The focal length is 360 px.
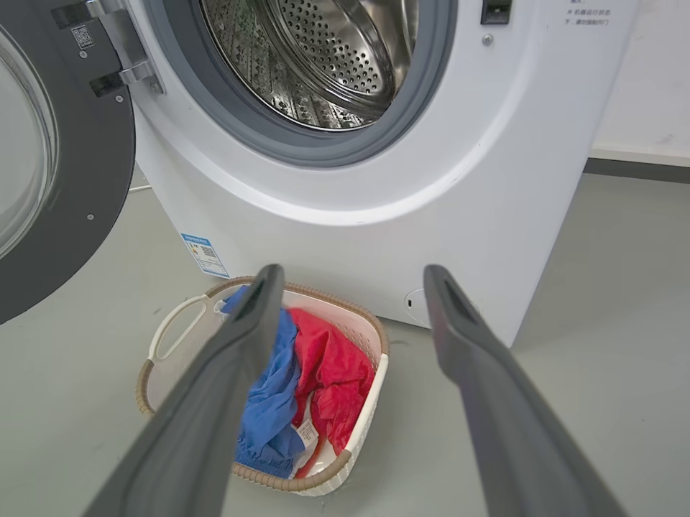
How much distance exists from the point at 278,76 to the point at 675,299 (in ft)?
2.766

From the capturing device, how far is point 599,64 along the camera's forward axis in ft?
0.857

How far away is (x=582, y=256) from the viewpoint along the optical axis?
70.5 centimetres

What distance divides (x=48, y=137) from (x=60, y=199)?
0.233 ft

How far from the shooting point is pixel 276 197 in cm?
52.3

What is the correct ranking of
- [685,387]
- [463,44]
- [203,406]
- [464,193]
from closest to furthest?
[203,406]
[463,44]
[464,193]
[685,387]

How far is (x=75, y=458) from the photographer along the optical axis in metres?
0.542

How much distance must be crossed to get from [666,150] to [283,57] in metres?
0.885

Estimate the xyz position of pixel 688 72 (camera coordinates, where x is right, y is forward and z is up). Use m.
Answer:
(0.696, 0.680, 0.376)

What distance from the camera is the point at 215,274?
0.736 metres

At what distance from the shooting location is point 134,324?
720 mm

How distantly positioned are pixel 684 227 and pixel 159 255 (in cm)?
118.5

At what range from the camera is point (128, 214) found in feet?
3.346

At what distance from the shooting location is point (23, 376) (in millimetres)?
663

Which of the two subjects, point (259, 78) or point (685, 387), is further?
point (259, 78)

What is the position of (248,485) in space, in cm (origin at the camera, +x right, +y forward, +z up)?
(-13.5, 49.2, -31.7)

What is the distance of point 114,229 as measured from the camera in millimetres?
972

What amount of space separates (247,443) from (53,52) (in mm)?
472

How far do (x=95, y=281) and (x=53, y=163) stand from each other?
540 mm

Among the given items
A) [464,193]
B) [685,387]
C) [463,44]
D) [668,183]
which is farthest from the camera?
[668,183]

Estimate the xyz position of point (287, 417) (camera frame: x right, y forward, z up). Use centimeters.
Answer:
(-7.1, 43.9, -19.6)

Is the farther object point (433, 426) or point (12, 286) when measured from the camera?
point (433, 426)

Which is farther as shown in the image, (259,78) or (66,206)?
(259,78)
